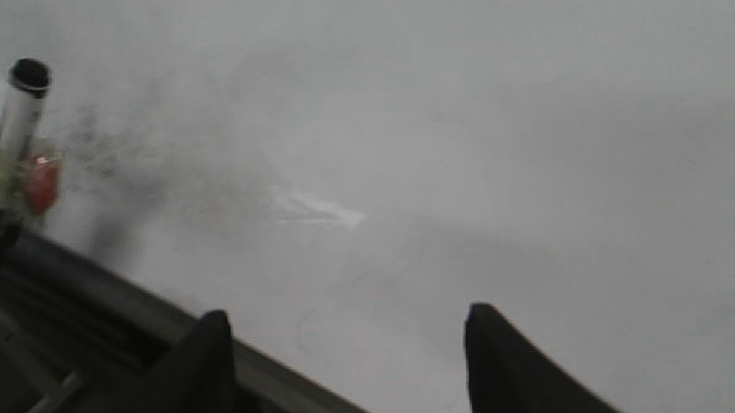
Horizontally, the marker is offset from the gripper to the left.
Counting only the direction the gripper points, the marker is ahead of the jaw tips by 6 in.
